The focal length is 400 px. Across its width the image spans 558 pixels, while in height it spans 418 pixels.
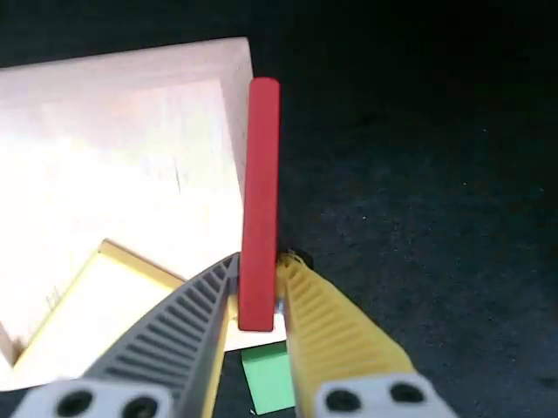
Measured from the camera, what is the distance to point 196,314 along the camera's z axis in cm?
9.8

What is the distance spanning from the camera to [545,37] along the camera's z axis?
0.13 m

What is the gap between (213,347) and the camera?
9.6 cm

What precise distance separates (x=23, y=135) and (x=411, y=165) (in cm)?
13.4

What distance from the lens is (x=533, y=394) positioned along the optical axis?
0.23 metres

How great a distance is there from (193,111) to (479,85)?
0.10 metres

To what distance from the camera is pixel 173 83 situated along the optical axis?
0.12 metres

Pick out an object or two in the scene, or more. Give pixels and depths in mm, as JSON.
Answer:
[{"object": "red triangle", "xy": [259, 201], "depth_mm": 106}, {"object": "yellow triangle", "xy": [114, 305], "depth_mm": 157}, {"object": "square wooden tray", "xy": [131, 78], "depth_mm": 123}]

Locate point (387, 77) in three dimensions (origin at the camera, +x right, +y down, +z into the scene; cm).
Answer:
(4.0, -4.2, 13.4)

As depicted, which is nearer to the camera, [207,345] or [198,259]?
[207,345]

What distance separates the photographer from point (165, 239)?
147 mm

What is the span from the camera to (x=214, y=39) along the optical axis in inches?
4.81

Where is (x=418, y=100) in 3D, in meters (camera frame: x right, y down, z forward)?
(0.052, -0.036, 0.139)

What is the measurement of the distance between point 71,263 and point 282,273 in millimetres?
83

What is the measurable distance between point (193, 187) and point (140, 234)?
2.6cm

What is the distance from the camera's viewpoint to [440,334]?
0.19m

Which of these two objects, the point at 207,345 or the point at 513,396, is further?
the point at 513,396

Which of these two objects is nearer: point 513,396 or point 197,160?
point 197,160
